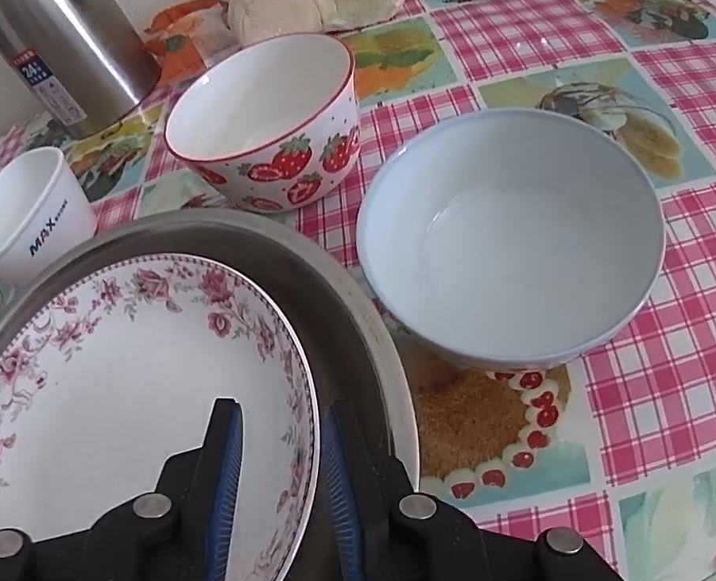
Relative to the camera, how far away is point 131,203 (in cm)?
32.8

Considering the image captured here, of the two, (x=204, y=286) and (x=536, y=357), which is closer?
(x=536, y=357)

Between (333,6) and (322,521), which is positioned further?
(333,6)

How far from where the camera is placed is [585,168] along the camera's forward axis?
18.1 cm

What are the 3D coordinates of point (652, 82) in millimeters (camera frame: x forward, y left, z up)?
(252, -196, 129)

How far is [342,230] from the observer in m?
0.257

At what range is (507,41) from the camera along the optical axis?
0.307 meters

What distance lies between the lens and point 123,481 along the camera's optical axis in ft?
0.569

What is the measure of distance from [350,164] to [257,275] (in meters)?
0.110

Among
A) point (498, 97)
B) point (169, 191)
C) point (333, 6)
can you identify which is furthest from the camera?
point (333, 6)

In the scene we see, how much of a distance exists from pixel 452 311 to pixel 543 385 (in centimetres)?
4.9

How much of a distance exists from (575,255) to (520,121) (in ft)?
0.200

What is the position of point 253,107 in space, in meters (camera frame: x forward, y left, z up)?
(0.292, 0.064, 0.117)

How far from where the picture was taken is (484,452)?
17.7 cm

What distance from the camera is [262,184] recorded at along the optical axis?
237 mm

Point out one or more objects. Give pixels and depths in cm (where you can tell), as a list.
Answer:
- white bowl (28, 226): 25.5 cm
- pale blue bowl (511, 233): 19.7 cm
- steel thermos jug (51, 20): 32.4 cm
- floral plate (122, 401): 20.0 cm
- round metal pan (345, 298): 15.9 cm
- strawberry bowl (265, 130)

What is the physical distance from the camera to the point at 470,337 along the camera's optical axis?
176 millimetres

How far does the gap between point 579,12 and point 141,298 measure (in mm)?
369
